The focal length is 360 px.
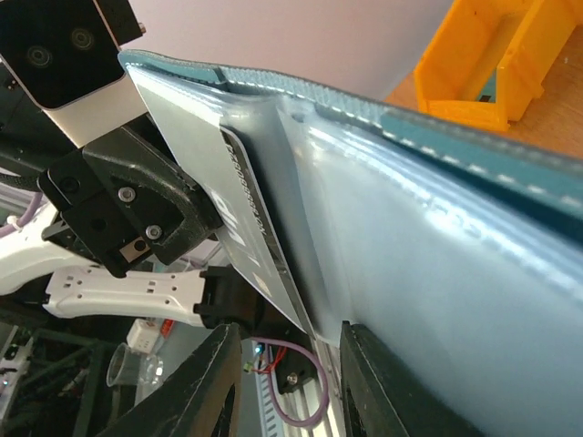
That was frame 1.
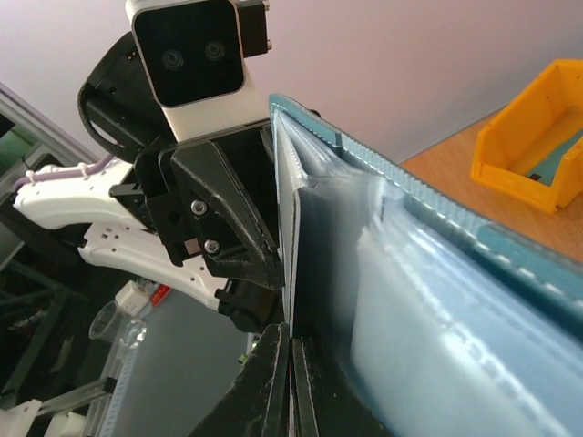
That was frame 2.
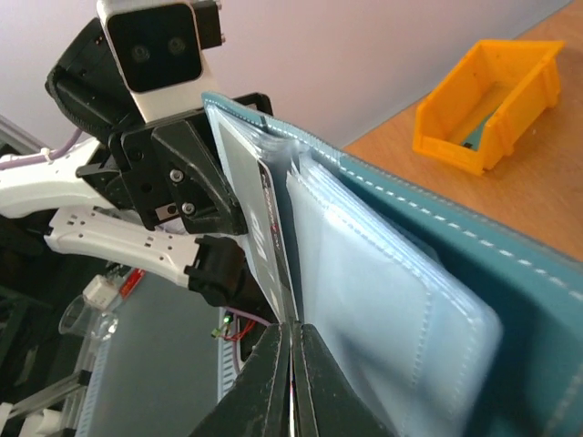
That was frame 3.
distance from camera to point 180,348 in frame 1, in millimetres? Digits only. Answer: 786
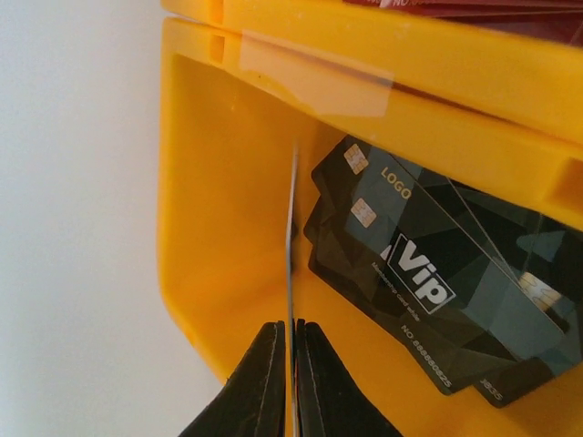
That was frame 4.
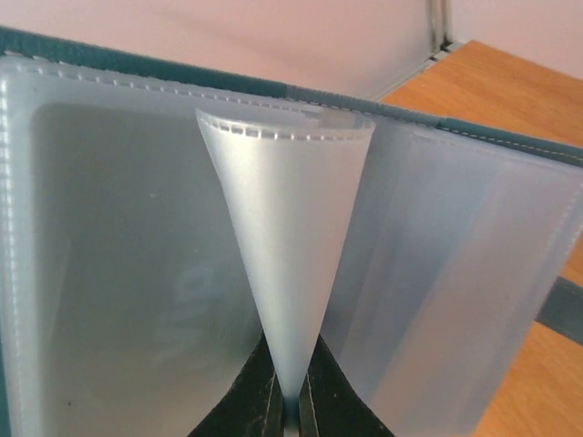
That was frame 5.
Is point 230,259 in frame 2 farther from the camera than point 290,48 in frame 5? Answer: No.
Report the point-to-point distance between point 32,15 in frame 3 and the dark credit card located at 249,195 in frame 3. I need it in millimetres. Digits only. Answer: 637
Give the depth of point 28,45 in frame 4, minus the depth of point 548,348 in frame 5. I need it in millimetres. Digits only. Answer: -169
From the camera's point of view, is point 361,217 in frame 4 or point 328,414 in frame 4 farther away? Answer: point 361,217 in frame 4
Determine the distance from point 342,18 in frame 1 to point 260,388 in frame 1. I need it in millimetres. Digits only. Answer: 588
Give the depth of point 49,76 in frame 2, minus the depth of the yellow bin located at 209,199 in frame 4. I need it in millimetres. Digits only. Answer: 451
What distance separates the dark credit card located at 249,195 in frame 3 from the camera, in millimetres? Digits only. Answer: 132
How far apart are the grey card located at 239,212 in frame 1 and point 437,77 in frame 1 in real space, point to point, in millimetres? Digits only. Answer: 440
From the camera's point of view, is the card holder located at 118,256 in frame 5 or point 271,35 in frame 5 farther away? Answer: point 271,35 in frame 5
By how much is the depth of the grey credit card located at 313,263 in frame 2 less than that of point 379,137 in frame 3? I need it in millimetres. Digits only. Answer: 565
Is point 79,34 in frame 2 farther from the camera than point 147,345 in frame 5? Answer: Yes.
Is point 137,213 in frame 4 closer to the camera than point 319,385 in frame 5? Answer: No.
